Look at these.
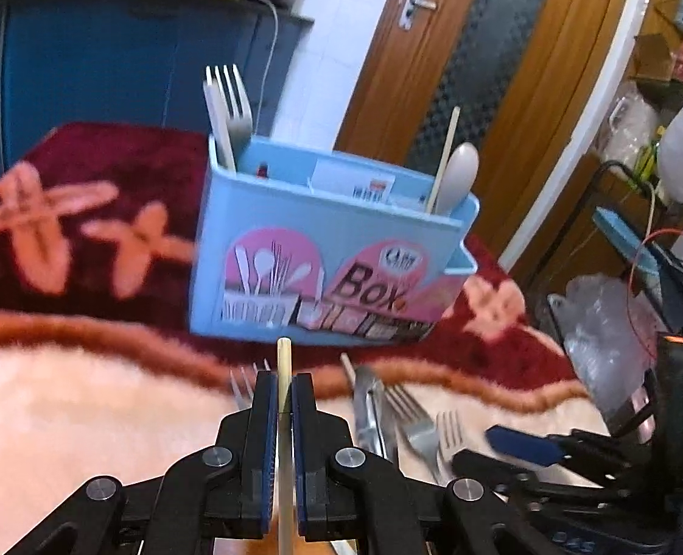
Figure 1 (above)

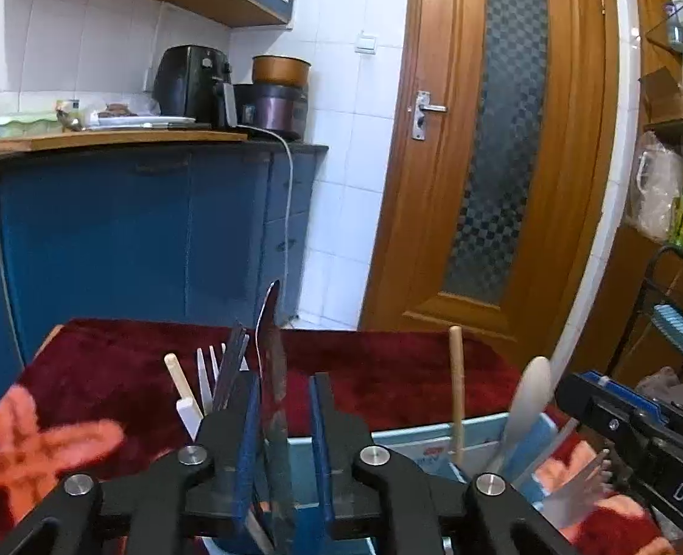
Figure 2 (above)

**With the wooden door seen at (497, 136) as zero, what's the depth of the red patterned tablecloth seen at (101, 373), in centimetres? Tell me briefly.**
Looks like -91.9 centimetres.

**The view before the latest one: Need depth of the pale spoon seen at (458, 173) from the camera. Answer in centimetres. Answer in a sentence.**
Its depth is about 26.2 centimetres.

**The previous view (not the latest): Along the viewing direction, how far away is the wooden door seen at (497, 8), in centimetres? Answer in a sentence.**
The depth is 103.9 centimetres.

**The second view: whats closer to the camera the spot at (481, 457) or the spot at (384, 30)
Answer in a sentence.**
The spot at (481, 457) is the nearer one.

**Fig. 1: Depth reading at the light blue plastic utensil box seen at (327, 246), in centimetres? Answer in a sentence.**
I'd estimate 19.5 centimetres.

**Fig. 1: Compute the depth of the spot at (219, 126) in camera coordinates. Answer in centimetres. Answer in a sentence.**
It's roughly 18.3 centimetres from the lens.

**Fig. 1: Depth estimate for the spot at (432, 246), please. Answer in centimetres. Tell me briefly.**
Maybe 21.8 centimetres.

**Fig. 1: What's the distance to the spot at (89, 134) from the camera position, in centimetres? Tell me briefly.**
Close to 34.4 centimetres.

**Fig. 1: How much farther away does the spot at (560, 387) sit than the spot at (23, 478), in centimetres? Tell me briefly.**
Something like 20.9 centimetres.

